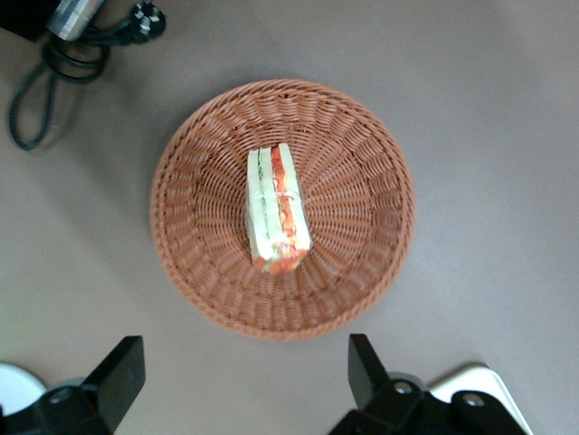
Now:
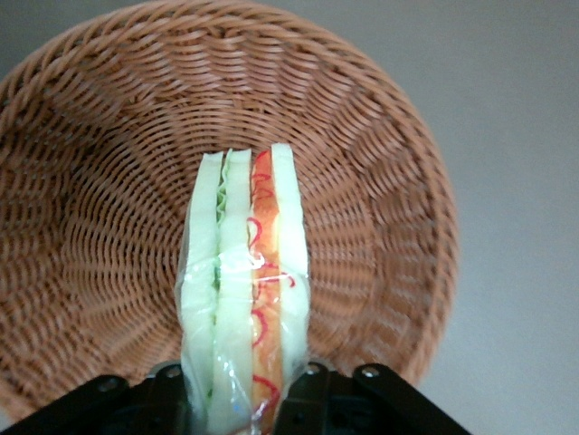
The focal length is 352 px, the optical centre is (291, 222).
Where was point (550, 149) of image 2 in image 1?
[481, 146]
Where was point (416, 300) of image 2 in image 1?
[393, 236]
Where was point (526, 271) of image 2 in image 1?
[466, 222]
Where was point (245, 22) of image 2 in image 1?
[298, 91]
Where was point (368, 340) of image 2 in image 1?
[367, 261]
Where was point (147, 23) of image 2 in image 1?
[249, 95]
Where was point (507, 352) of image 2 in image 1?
[455, 272]
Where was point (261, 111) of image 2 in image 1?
[305, 131]
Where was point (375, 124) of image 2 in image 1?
[368, 139]
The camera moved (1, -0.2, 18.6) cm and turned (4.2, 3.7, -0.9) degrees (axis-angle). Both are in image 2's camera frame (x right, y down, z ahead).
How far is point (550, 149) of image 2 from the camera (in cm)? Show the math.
In image 1: (481, 146)
Lens distortion: small
With the camera's turn undone = (481, 146) rotated by (-4.2, -3.7, 0.9) degrees = (451, 177)
Shift in x = 451 - 550 = -99 px
Pixels from centre = 451 - 291 = 160 px
Depth = (focal length · move right - pixels from centre · move ahead) / shift = (352 · 1 - 160 · 18.6) / (-99) = (352 - 2976) / (-99) = -2624 / (-99) = 26.5 cm
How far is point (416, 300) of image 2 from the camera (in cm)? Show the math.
In image 1: (393, 236)
Lens distortion: small
With the camera's turn undone = (393, 236) rotated by (-4.2, -3.7, 0.9) degrees = (369, 263)
Shift in x = 369 - 416 = -47 px
Pixels from centre = 369 - 291 = 78 px
Depth = (focal length · move right - pixels from centre · move ahead) / shift = (352 · 1 - 78 · 18.6) / (-47) = (352 - 1450.8) / (-47) = -1098.8 / (-47) = 23.4 cm
